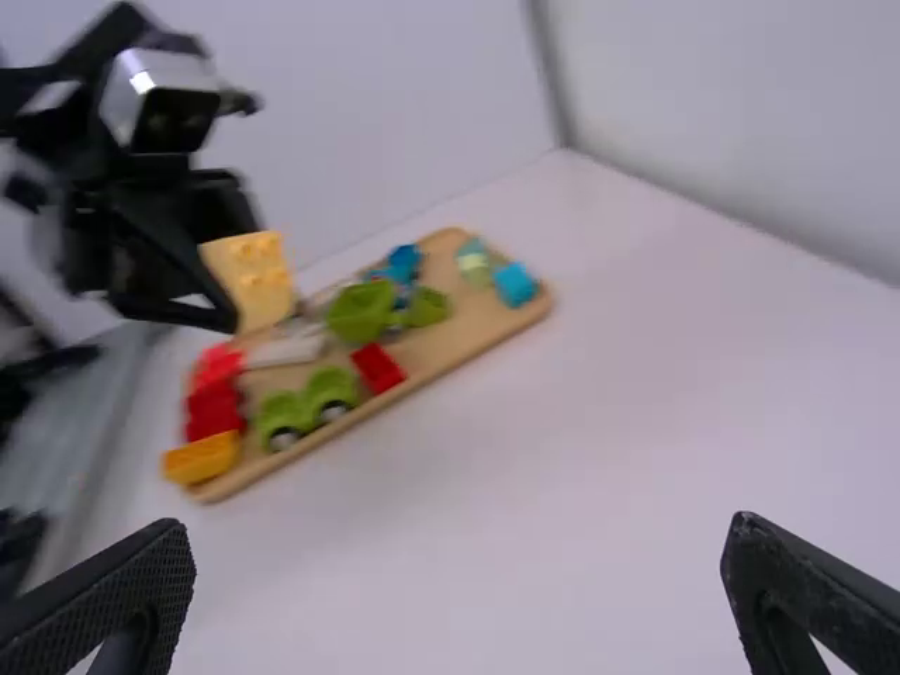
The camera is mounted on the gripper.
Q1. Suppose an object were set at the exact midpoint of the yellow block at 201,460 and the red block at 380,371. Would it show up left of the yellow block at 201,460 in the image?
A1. no

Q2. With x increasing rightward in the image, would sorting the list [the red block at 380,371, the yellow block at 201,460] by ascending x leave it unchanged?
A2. no

